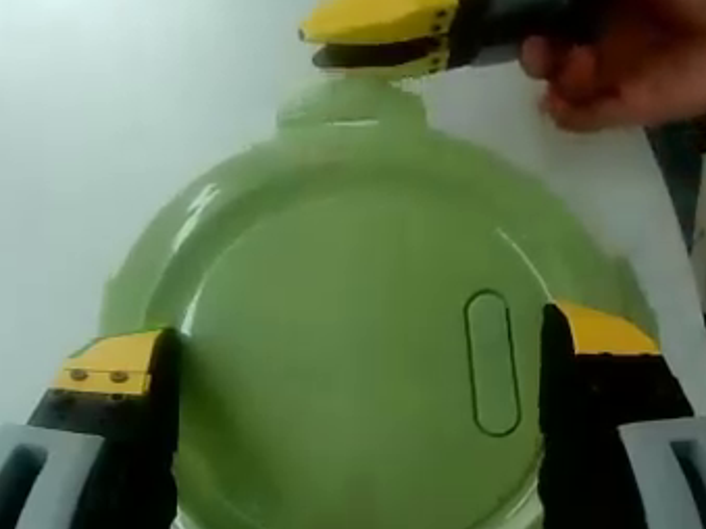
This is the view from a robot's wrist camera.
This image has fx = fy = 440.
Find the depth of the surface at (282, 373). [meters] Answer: 0.12m
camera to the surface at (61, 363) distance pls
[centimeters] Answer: 19cm
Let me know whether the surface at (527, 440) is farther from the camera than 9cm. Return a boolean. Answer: True
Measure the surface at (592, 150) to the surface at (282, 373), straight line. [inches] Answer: 8in
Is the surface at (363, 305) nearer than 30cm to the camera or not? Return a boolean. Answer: True
